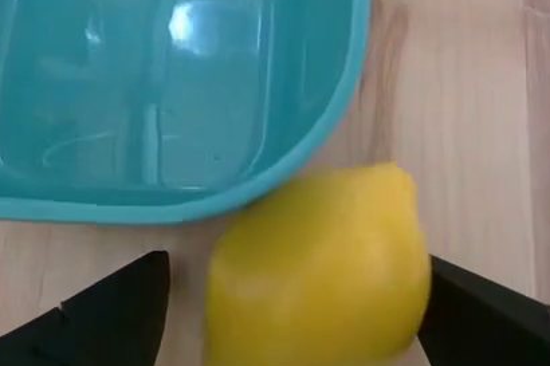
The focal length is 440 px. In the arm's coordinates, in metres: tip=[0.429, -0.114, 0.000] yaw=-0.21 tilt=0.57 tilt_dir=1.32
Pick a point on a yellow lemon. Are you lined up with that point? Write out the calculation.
Yellow lemon: at (319, 275)
Going straight down, the gripper lands at: (290, 274)
Error right in the picture: about 0.002 m
Error up in the picture: about -0.002 m
Picture right, in the arm's axes = (cos(yaw), sin(yaw)) = (cos(-0.21), sin(-0.21)) = (0.978, -0.208)
Picture up, in the arm's axes = (-sin(yaw), cos(yaw)) = (0.208, 0.978)
Move = error right * picture right + error up * picture up = 0.002 * (0.978, -0.208) + (-0.002) * (0.208, 0.978) = (0.002, -0.002) m
Goal = tip + move = (0.429, -0.114) + (0.002, -0.002) = (0.431, -0.116) m
Distance to move = sqrt(0.002^2 + (-0.002)^2) = 0.003 m
Lined up (within 0.02 m)? 0.003 < 0.02, so yes
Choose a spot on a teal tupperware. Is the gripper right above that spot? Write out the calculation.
Teal tupperware: at (93, 87)
Going straight down, the gripper lands at: (290, 274)
Error right in the picture: about -0.053 m
Error up in the picture: about 0.051 m
Picture right, in the arm's axes = (cos(yaw), sin(yaw)) = (cos(-0.21), sin(-0.21)) = (0.978, -0.208)
Picture up, in the arm's axes = (-sin(yaw), cos(yaw)) = (0.208, 0.978)
Move = error right * picture right + error up * picture up = -0.053 * (0.978, -0.208) + 0.051 * (0.208, 0.978) = (-0.041, 0.061) m
Goal = tip + move = (0.429, -0.114) + (-0.041, 0.061) = (0.388, -0.053) m
Distance to move = sqrt((-0.041)^2 + 0.061^2) = 0.073 m
Lined up (within 0.02 m)? 0.073 >= 0.02, so no
